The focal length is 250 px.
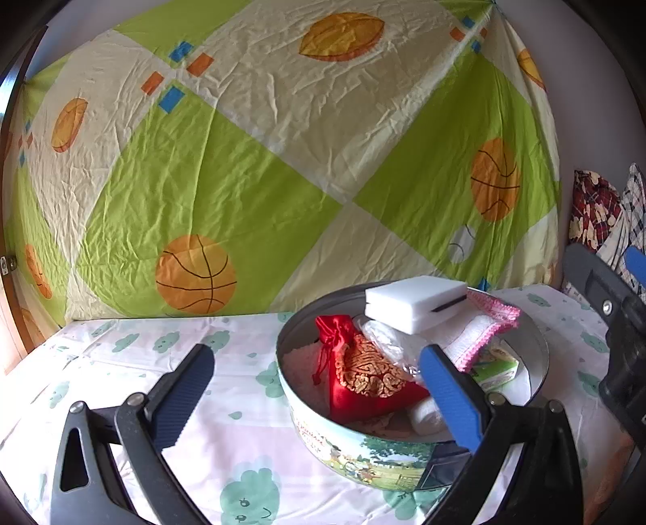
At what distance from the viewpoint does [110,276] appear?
343mm

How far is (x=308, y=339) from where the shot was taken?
286 mm

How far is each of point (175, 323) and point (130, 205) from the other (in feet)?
0.73

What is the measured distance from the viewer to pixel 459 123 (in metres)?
0.31

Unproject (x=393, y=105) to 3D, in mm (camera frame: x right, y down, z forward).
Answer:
(117, -256, 293)

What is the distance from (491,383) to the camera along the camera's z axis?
0.561 ft

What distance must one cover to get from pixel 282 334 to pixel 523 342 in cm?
32.2

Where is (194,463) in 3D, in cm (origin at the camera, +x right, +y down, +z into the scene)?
(-10.1, 15.7, 14.3)

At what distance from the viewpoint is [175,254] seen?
0.34 meters

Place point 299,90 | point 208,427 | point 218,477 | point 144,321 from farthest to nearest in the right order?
point 144,321
point 299,90
point 208,427
point 218,477

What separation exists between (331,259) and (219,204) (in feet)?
0.62

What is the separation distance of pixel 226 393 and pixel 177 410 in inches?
7.49

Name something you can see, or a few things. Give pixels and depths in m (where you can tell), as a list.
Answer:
- green tissue pack (497,366): 0.177 m
- pink-edged white cloth (481,335): 0.161 m
- white sponge block (416,303): 0.172 m
- cloud-print tablecloth (121,364): 0.268 m
- round printed tin (347,446): 0.117 m
- clear plastic bag (388,335)

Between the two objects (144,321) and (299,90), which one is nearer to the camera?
(299,90)

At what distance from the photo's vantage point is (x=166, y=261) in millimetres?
342

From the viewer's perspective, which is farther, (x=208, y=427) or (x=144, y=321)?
(x=144, y=321)

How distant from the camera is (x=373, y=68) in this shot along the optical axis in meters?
0.27

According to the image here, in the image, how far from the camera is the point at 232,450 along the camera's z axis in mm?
163
